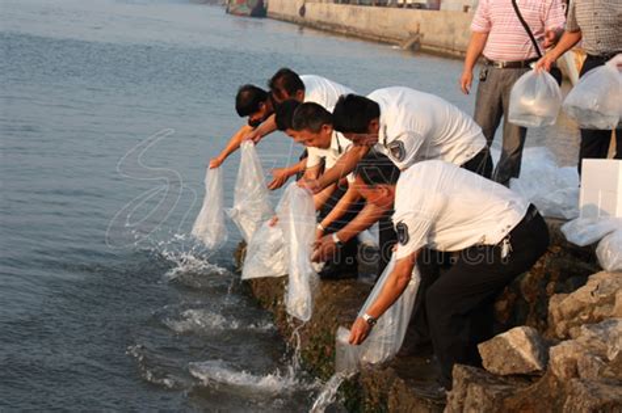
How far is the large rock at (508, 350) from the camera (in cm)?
505.9
